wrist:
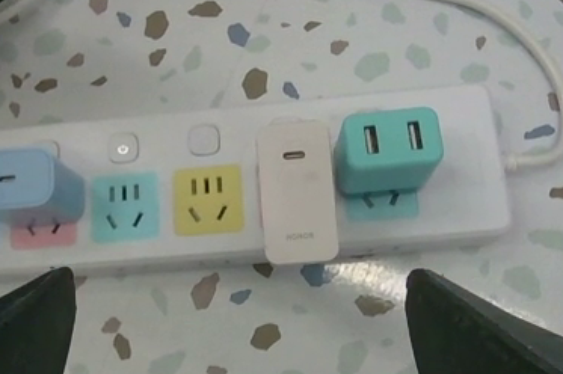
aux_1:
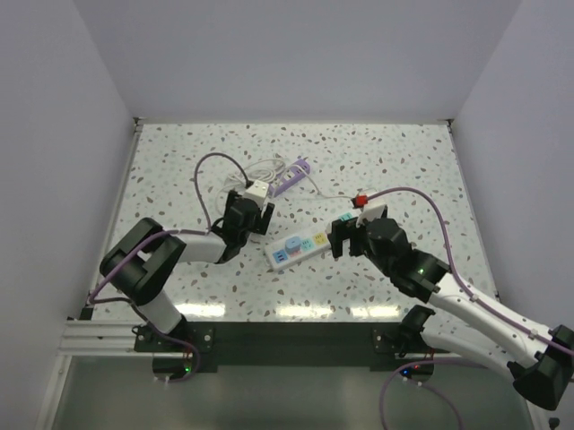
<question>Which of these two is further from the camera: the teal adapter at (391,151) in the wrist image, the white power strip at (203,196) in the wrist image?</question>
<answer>The white power strip.</answer>
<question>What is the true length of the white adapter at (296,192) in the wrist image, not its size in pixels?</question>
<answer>5.5cm.</answer>
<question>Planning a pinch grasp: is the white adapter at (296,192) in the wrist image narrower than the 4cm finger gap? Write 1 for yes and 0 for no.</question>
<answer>1</answer>
